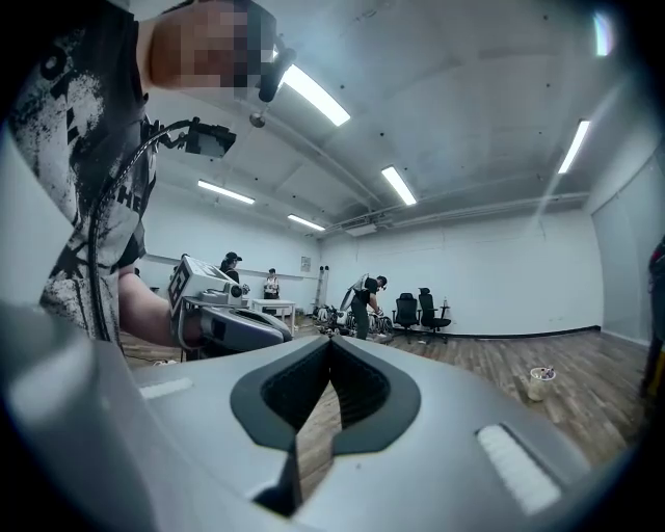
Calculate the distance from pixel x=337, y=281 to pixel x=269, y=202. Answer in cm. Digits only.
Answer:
351.5
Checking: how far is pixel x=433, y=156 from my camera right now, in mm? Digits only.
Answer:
2559
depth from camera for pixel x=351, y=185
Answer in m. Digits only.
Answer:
3.501
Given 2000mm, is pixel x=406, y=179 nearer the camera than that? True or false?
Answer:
false
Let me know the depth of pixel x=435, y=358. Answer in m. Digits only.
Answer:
2.005
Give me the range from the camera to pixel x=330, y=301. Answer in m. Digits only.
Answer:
5.787
